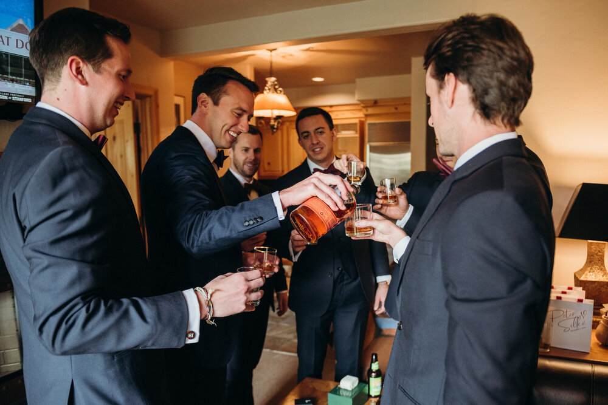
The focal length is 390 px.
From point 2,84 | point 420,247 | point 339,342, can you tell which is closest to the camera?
point 420,247

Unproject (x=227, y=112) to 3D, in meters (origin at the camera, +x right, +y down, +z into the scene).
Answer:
(-0.33, -0.39, 1.69)

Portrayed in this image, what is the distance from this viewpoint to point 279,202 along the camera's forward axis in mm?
1234

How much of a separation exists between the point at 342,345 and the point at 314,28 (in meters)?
2.73

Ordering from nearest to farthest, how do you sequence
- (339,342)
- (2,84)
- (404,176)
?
(2,84) → (339,342) → (404,176)

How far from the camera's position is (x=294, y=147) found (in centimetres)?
736

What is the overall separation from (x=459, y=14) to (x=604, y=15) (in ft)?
2.97

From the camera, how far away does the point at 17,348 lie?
2021 millimetres

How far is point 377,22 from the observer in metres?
3.33

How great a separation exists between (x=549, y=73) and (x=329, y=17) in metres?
1.84

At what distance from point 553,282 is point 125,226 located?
105 inches

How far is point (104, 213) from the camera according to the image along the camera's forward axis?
930mm

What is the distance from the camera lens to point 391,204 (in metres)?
1.83

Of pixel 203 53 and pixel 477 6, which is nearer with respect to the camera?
pixel 477 6

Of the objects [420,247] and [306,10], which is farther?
[306,10]

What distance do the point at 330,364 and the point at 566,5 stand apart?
125 inches

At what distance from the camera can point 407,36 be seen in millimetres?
4188

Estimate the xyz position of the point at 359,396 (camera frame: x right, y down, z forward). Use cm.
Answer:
(25, 88, 179)

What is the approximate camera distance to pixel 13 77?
1.97 m

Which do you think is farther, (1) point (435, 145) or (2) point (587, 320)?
(1) point (435, 145)

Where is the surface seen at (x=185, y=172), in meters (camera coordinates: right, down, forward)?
(-0.41, -0.10, 1.38)

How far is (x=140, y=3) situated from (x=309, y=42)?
1529mm

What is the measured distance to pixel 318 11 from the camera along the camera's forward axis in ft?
11.6
